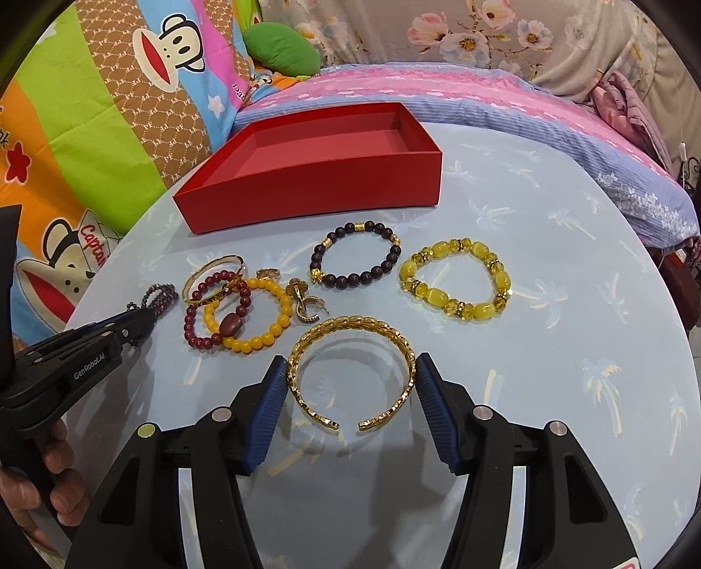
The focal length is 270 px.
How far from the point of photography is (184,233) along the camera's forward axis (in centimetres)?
25.1

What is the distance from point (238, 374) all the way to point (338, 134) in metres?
0.377

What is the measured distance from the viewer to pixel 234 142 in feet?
1.019

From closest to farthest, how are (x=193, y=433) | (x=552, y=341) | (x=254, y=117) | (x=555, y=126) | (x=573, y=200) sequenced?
(x=193, y=433) → (x=552, y=341) → (x=573, y=200) → (x=555, y=126) → (x=254, y=117)

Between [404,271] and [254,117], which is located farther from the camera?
[254,117]

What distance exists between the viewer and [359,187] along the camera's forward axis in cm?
20.5

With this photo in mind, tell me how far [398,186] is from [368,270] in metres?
0.078

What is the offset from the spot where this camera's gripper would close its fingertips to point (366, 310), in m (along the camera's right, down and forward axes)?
(0.007, -0.027, 0.034)

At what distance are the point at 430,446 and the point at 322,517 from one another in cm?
6.2

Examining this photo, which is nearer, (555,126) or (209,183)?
(209,183)

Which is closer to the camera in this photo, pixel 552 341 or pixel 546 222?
pixel 552 341

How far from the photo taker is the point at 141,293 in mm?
201

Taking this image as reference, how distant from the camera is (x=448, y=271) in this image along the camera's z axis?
174 millimetres

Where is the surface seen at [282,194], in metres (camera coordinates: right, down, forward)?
(-0.058, -0.083, 0.210)

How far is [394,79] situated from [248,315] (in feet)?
2.615

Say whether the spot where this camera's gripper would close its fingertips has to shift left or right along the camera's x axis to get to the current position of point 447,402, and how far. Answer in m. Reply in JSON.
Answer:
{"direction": "right", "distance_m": 0.030}

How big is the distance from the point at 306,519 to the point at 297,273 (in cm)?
15.5

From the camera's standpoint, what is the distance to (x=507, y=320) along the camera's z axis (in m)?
0.145

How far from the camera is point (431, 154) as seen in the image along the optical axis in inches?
7.04

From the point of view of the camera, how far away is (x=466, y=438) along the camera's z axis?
6.6cm

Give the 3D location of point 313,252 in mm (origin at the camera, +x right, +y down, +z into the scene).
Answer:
(-29, -31, 201)

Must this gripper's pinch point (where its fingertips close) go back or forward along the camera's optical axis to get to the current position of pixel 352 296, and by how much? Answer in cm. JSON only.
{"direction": "forward", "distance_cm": 4.2}

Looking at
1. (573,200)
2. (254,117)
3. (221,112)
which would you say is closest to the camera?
(573,200)

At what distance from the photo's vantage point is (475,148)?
11.89 inches

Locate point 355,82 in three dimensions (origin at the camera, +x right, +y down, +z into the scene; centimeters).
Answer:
(0.9, -59.7, 59.2)

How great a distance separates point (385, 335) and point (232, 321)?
9.3cm

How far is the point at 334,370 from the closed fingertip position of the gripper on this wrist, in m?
0.017
